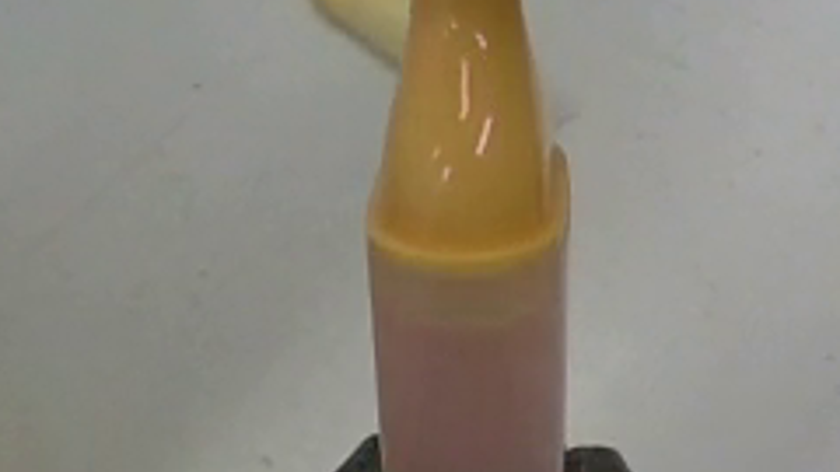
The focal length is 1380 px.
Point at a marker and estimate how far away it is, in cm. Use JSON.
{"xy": [474, 183], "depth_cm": 9.2}
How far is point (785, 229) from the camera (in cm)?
41.5
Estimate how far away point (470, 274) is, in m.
0.093
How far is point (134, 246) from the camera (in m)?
0.386
